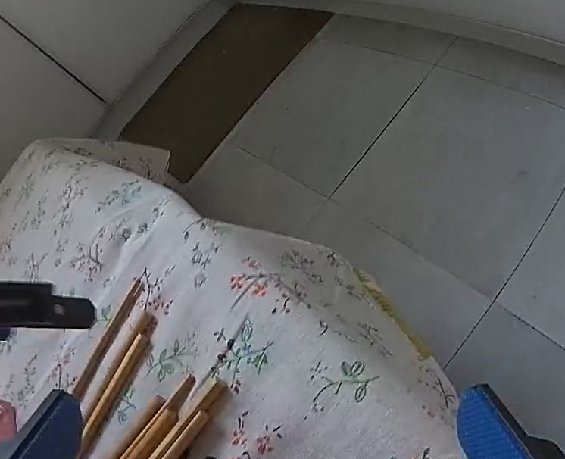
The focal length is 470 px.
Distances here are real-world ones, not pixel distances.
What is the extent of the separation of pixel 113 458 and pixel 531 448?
27.2 centimetres

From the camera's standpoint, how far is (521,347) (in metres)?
0.456

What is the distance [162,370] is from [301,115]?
627 mm

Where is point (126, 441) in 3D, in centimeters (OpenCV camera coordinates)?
(-10.1, 13.6, 26.8)

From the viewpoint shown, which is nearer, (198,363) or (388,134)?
(198,363)

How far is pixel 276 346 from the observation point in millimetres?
246

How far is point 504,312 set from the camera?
1.589 ft

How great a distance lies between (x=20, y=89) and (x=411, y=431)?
1.068m

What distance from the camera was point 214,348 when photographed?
10.58 inches

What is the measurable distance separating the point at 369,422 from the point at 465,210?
1.434ft

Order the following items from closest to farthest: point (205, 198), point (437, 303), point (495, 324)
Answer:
point (495, 324) → point (437, 303) → point (205, 198)

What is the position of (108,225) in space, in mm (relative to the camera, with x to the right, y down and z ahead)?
(-157, -5, 403)

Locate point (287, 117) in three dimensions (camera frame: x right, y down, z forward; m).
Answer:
(0.010, -0.208, 0.846)

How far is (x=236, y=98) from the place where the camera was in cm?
95.9

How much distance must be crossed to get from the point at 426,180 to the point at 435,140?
70 mm

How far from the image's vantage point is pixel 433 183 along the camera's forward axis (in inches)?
24.25

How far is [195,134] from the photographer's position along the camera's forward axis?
0.973 m

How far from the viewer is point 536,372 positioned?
434mm

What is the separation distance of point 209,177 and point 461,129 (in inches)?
18.74

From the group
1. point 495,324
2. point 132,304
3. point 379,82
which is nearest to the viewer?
point 132,304

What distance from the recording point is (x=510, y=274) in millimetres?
501

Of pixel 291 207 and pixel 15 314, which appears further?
pixel 291 207

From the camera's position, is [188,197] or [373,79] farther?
[188,197]
